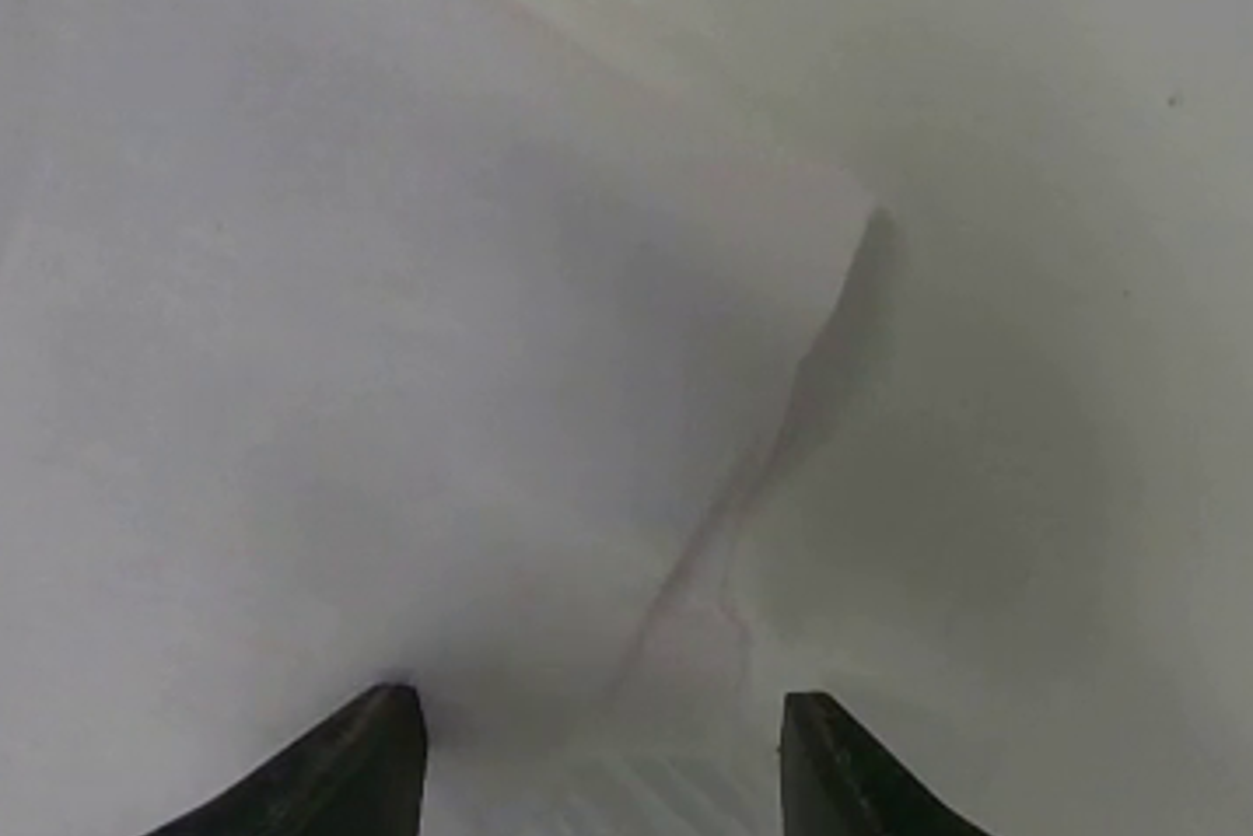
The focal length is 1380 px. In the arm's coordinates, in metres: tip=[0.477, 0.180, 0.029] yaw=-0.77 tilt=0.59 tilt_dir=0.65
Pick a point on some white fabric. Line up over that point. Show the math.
White fabric: at (96, 320)
Going straight down, the gripper lands at: (590, 677)
Error right in the image: about -0.052 m
Error up in the image: about 0.043 m
Image right, in the arm's axes = (cos(yaw), sin(yaw)) = (cos(-0.77), sin(-0.77)) = (0.718, -0.696)
Image up, in the arm's axes = (-sin(yaw), cos(yaw)) = (0.696, 0.718)
Move = error right * image right + error up * image up = -0.052 * (0.718, -0.696) + 0.043 * (0.696, 0.718) = (-0.007, 0.067) m
Goal = tip + move = (0.477, 0.180) + (-0.007, 0.067) = (0.470, 0.247) m
Length of the move = sqrt((-0.007)^2 + 0.067^2) = 0.067 m
Lined up already (within 0.02 m)? 0.067 >= 0.02, so no
